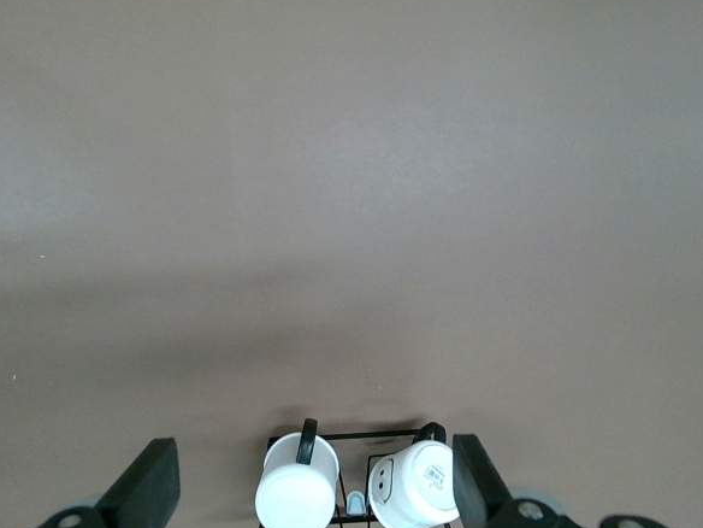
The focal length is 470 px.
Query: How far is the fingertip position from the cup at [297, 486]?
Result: 373 millimetres
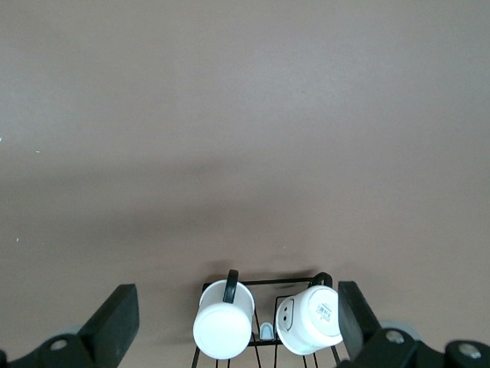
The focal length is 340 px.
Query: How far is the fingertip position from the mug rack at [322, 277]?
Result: 449 millimetres
